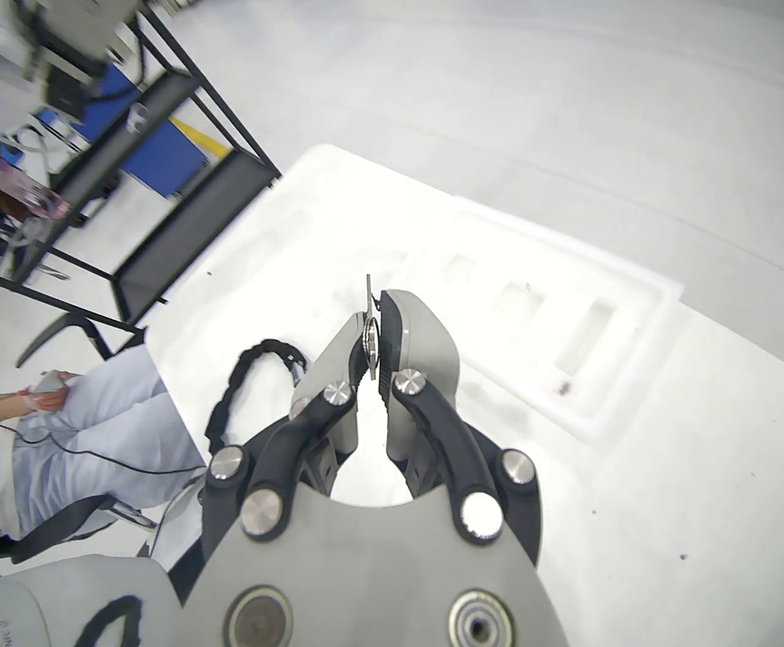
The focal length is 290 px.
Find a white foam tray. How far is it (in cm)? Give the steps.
Location: (554, 317)
Edges: (425, 249), (640, 367)
Span in the image = √((640 − 425)² + (367 − 249)²) = 245 px
Actual span ≈ 29.9 cm
Depth = focal length × actual span ÷ span in the image = 290 × 29.9 ÷ 245 = 35.4 cm
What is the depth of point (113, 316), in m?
1.682
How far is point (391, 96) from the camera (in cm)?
156.3
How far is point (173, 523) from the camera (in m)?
0.707
